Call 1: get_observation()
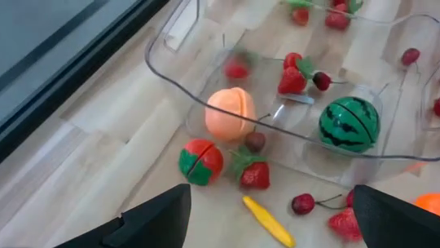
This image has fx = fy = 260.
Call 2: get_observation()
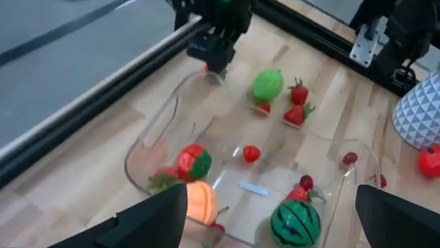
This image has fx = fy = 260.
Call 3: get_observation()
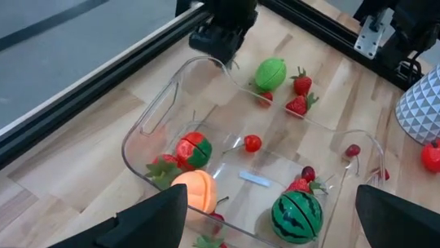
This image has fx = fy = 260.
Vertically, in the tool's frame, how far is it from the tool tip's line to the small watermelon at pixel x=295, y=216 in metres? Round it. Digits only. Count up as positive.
-0.11
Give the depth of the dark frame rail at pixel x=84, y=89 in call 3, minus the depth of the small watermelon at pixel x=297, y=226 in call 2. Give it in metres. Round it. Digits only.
0.05
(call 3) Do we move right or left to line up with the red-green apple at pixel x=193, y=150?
left
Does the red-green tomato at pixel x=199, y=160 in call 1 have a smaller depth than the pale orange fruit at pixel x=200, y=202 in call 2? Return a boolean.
True
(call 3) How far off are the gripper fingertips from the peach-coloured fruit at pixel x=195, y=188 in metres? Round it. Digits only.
0.19
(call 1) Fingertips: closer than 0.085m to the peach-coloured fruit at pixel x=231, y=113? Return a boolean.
False
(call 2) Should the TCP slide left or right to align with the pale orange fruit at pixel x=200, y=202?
left
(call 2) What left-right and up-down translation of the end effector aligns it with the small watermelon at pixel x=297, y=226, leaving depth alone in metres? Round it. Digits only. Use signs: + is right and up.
(0.04, -0.12)
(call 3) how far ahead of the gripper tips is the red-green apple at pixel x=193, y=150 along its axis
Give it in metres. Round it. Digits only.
0.19
